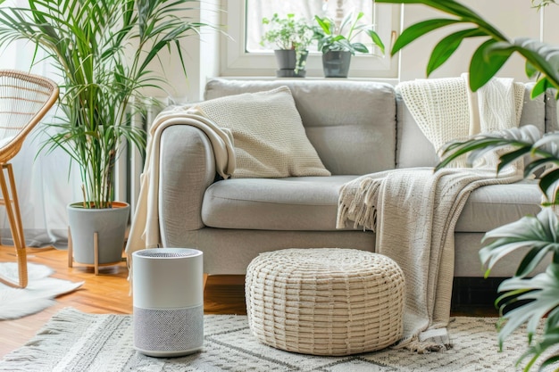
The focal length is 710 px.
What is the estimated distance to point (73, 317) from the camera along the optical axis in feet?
7.48

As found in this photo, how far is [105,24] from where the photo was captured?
9.64ft

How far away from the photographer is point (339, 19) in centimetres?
390

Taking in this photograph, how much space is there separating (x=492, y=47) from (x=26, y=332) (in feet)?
6.21

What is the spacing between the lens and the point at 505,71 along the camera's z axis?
3514 millimetres

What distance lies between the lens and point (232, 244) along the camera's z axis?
2.39m

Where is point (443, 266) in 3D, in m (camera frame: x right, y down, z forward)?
(0.52, 0.26, 2.29)

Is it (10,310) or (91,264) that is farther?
(91,264)

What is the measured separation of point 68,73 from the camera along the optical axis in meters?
2.94

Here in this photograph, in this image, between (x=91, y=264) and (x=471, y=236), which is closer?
(x=471, y=236)

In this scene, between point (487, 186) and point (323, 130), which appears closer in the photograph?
point (487, 186)

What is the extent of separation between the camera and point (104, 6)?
2918 millimetres

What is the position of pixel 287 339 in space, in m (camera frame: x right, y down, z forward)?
(0.02, 0.42, 1.96)

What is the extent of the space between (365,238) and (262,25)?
1.90 metres

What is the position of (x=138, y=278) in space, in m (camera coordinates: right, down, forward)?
(-0.37, 0.25, 1.90)

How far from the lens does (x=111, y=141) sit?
3072 millimetres

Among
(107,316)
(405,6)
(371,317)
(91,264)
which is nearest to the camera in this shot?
(371,317)

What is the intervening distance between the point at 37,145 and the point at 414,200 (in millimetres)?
2141

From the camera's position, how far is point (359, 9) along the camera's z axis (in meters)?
3.92

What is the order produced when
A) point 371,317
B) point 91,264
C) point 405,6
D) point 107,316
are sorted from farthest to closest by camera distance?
point 405,6, point 91,264, point 107,316, point 371,317

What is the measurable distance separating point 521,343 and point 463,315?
36 centimetres

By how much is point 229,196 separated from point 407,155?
3.31 feet

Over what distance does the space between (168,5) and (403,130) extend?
114 centimetres
